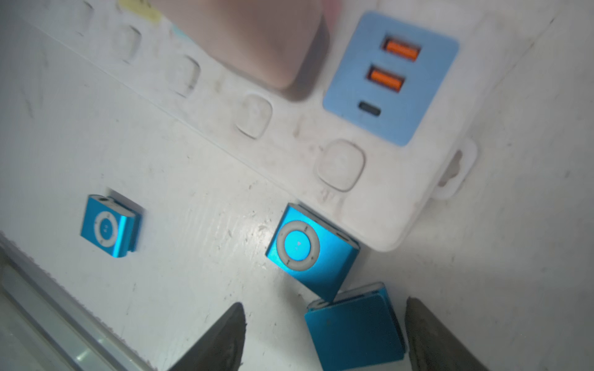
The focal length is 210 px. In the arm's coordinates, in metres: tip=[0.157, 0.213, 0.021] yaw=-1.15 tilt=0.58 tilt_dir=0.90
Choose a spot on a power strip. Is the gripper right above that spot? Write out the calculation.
Power strip: pixel (379, 212)
Where the gripper would land: (312, 303)
Error right in the picture ≈ 0.029 m
Error up in the picture ≈ 0.043 m
Picture right, in the arm's axes = (cos(yaw), sin(yaw)) = (cos(-1.15), sin(-1.15)) = (0.408, -0.913)
Picture up, in the arm's axes = (-sin(yaw), cos(yaw)) = (0.913, 0.408)
Move = error right × picture right + error up × picture up = 0.029 × (0.408, -0.913) + 0.043 × (0.913, 0.408) = (0.051, -0.009) m
Goal = tip + move = (0.157, 0.213) + (0.051, -0.009) = (0.208, 0.204) m
Length of the move = √(0.051² + (-0.009)²) = 0.052 m
Lined up (within 0.02 m)? 0.052 ≥ 0.02, so no
